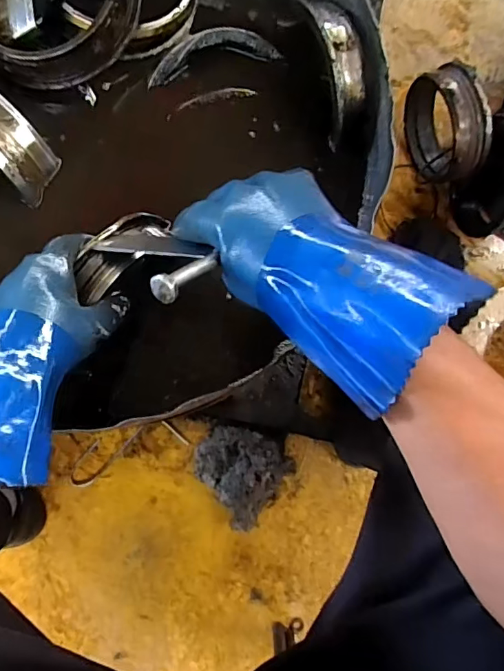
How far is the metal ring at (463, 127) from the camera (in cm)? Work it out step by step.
Edge pixels: (448, 62), (448, 183)
Actual size ≈ 20.6 cm
Size in pixels = 183 - 62 = 121 px
Focal length ≈ 490 px
Distance from the camera = focal length × actual size / size in pixels = 490 × 20.6 / 121 = 83.4 cm
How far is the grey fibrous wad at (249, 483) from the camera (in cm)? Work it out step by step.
Edge pixels: (283, 437), (227, 511)
Actual size ≈ 15.1 cm
Size in pixels = √((283 - 227)² + (511 - 437)²) = 93 px
Distance from the camera = focal length × actual size / size in pixels = 490 × 15.1 / 93 = 79.6 cm
